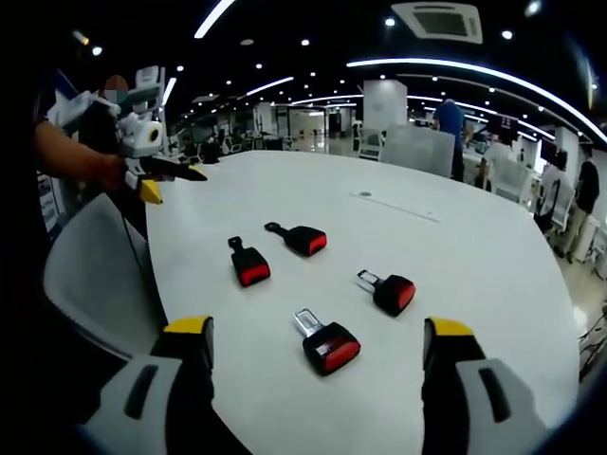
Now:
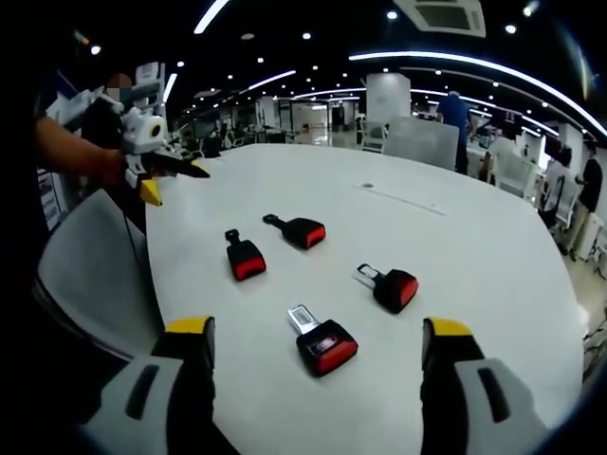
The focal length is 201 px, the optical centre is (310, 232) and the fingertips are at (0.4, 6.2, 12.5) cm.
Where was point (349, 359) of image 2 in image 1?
[352, 359]
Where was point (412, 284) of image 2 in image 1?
[409, 289]
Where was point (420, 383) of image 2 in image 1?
[421, 383]
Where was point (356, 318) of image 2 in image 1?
[357, 321]
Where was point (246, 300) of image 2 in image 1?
[251, 305]
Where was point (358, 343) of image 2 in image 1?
[361, 344]
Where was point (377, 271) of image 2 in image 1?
[376, 277]
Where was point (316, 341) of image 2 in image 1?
[321, 343]
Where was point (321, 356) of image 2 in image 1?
[327, 356]
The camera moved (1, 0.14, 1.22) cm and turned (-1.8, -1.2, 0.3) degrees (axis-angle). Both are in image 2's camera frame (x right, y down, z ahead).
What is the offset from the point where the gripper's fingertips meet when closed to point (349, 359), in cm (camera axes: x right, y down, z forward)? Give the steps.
Match in image 1: (352, 359)
Lens distortion: too large to triangulate
Depth ≈ 17.3 cm
Right of the camera ≈ 4.0 cm
Down from the camera ≈ 13.0 cm
From the fingertips = (right, down, depth) - fingertips = (4.0, 13.0, 17.3) - (0.4, 6.2, 12.5) = (3.6, 6.8, 4.8) cm
If I closed now, would that point be between the fingertips? no
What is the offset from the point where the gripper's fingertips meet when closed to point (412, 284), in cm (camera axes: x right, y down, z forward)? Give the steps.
Match in image 1: (409, 289)
Lens distortion: too large to triangulate
Depth ≈ 22.0 cm
Right of the camera ≈ 12.6 cm
Down from the camera ≈ 6.5 cm
From the fingertips = (right, down, depth) - fingertips = (12.6, 6.5, 22.0) - (0.4, 6.2, 12.5) = (12.2, 0.3, 9.5) cm
If I closed now, would that point be between the fingertips? no
